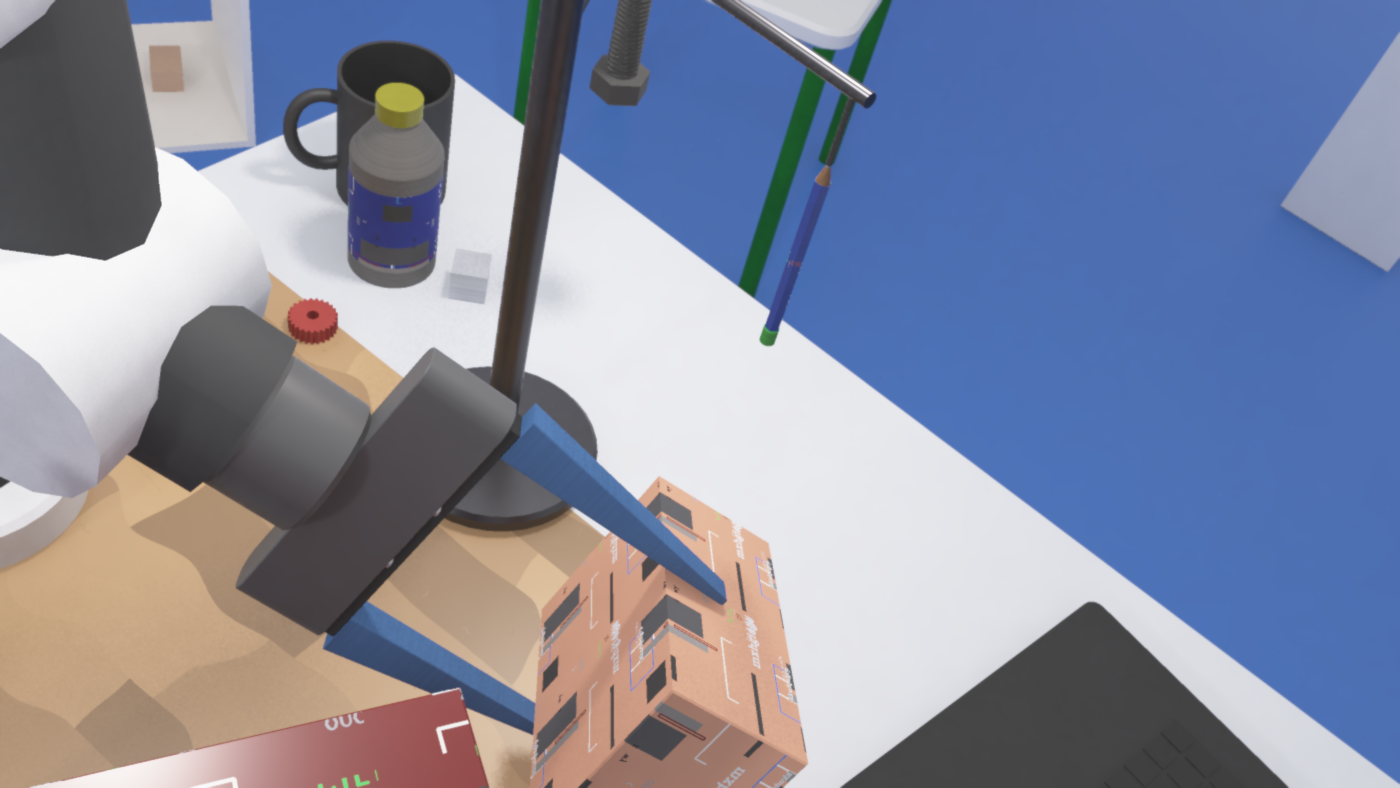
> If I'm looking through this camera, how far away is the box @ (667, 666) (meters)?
It's 0.538 metres away.
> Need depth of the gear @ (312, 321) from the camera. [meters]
0.882 metres, roughly.
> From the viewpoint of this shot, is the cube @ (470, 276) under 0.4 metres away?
No.
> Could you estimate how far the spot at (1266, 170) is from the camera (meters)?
It's about 2.456 metres away.
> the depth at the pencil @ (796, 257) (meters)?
Around 0.560 metres.
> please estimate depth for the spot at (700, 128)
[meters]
Its depth is about 2.186 metres.
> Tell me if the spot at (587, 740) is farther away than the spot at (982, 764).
No.
